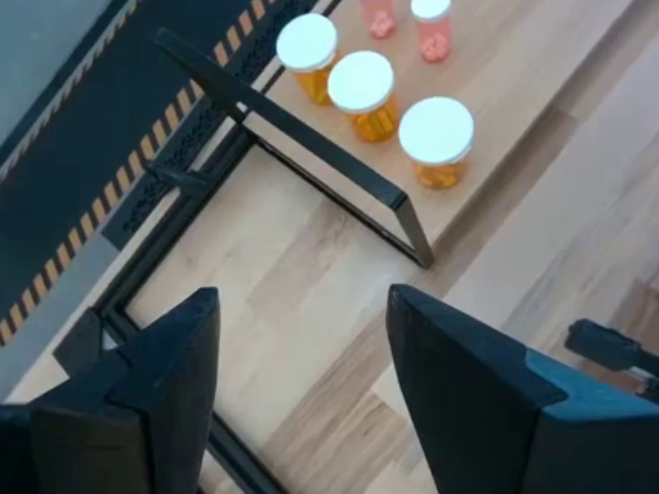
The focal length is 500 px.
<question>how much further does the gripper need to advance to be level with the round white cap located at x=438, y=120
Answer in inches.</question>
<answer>9 in</answer>
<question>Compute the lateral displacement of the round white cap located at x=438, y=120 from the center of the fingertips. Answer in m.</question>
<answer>right: 0.10 m</answer>
